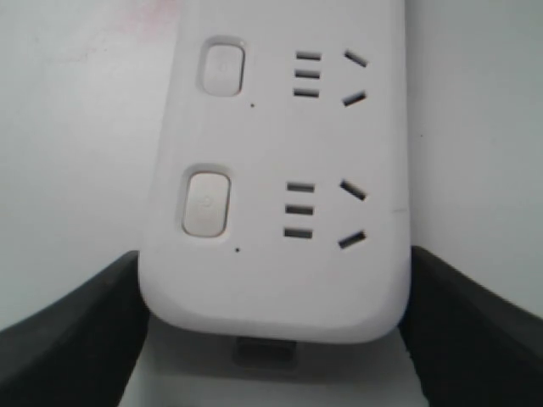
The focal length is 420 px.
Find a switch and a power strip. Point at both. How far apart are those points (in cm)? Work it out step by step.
Switch: pixel (206, 203), depth ≈ 10.0 cm
Power strip: pixel (277, 229), depth ≈ 9.8 cm
Gap in the image plane ≈ 1.8 cm
Depth gap = 10.0 − 9.8 = 0.2 cm
Total distance = √(gap in the image plane² + depth gap²) = √(1.8² + 0.2²) = 1.8 cm
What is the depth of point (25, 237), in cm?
13.3
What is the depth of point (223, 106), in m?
0.108
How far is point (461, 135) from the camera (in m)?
0.151
